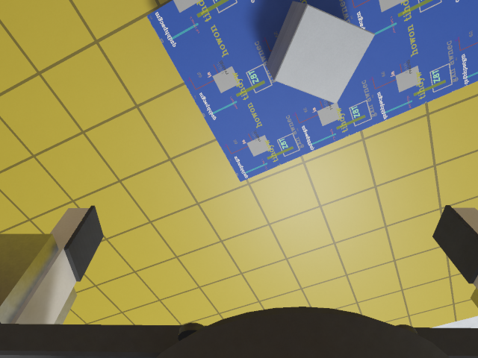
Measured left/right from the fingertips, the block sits 35 millimeters right.
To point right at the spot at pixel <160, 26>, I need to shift 59 millimeters left and 40 millimeters up.
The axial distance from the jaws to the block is 110 millimeters.
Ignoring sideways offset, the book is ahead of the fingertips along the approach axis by 151 millimeters.
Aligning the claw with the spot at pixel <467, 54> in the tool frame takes 150 millimeters right and 23 millimeters up.
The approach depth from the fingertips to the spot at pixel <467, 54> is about 155 millimeters.
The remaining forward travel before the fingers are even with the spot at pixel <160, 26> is 148 millimeters.
